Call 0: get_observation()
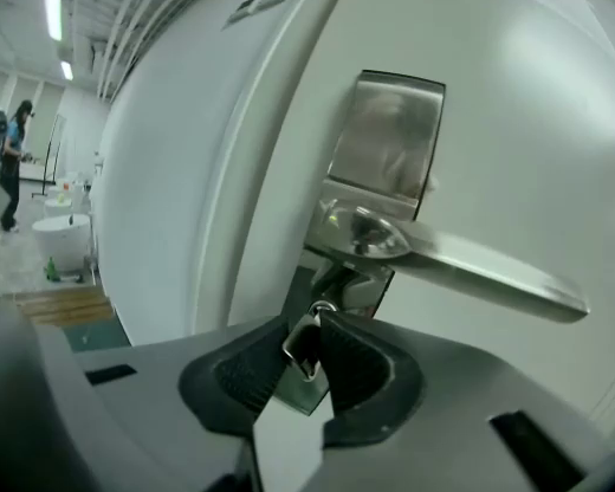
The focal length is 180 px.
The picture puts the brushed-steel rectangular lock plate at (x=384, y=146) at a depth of 4 inches.
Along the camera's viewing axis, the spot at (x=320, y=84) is 5 inches out.
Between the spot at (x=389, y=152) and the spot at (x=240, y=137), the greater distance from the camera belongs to the spot at (x=240, y=137).
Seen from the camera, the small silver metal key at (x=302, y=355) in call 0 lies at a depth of 4 inches.
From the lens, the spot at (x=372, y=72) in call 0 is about 4 inches away.
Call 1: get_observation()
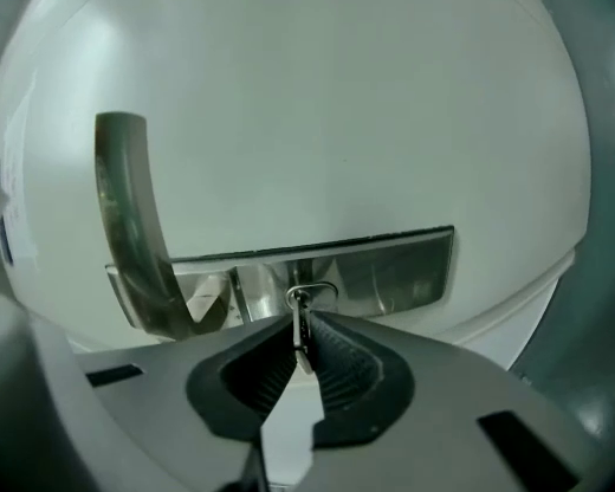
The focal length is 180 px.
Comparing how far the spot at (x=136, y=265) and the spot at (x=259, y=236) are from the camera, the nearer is the spot at (x=136, y=265).
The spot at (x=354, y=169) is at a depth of 5 inches.
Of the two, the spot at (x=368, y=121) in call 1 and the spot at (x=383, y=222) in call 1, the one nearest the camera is the spot at (x=368, y=121) in call 1.
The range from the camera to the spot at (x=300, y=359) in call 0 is 4 inches.
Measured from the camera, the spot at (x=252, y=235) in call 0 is 7 inches away.
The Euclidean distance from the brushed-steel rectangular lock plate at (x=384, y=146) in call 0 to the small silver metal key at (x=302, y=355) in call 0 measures 6 inches.
